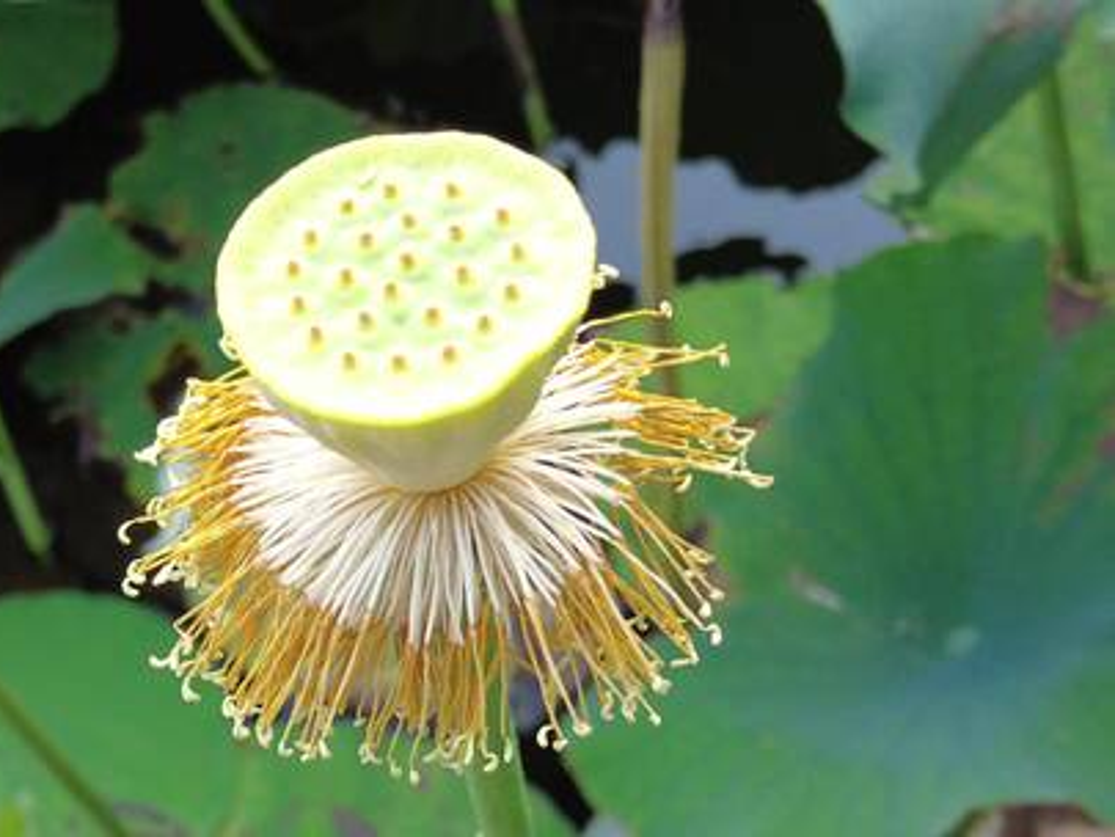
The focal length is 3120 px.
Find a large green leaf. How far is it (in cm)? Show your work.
Location: (218, 166)
Edge pixels: (136, 221), (315, 94)
Size in the image = sqrt((315 - 136)^2 + (221 - 94)^2) = 219 px
Real size ≈ 5.1 cm
Depth = focal length * real size / size in the image = 3120 * 5.1 / 219 = 72.7 cm
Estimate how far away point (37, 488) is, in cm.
72.4
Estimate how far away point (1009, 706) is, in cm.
56.1
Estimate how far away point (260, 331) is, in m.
0.41
